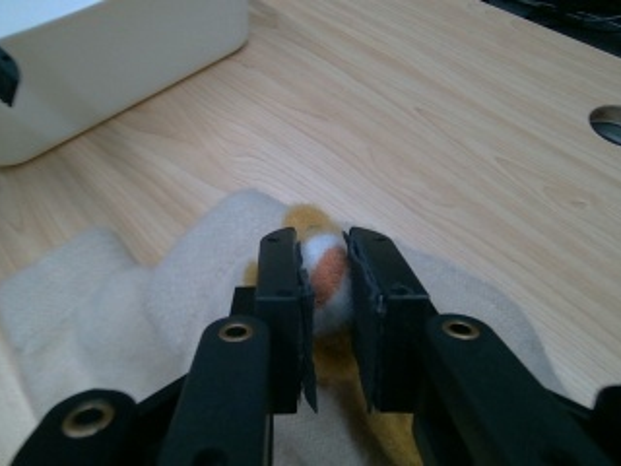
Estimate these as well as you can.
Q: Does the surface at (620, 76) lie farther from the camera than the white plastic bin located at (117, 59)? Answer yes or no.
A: Yes
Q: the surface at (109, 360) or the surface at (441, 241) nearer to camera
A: It's the surface at (109, 360).
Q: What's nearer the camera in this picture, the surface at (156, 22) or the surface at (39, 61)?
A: The surface at (39, 61) is the nearer one.
